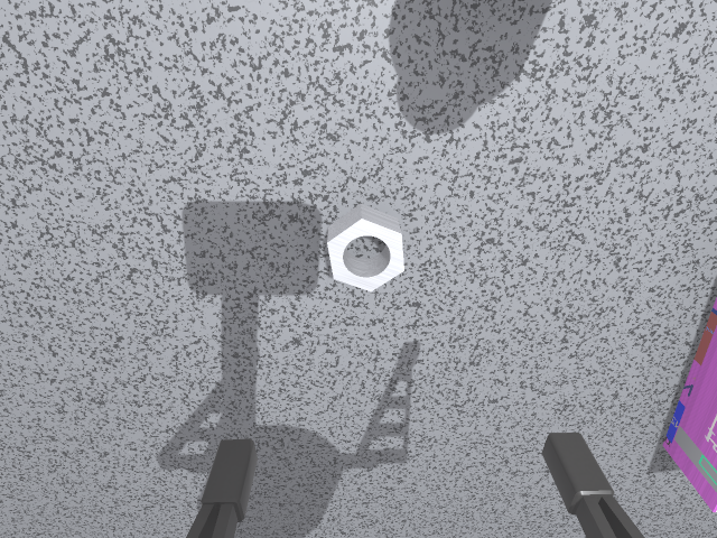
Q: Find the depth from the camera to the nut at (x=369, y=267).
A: Around 19.0 cm
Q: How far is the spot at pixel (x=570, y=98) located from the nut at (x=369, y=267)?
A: Around 10.8 cm
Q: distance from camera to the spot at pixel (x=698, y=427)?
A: Around 24.1 cm
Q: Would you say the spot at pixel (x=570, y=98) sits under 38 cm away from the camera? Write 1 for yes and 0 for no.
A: 1
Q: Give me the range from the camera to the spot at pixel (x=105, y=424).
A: Around 25.4 cm
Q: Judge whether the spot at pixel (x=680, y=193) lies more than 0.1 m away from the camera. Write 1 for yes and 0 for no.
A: 1
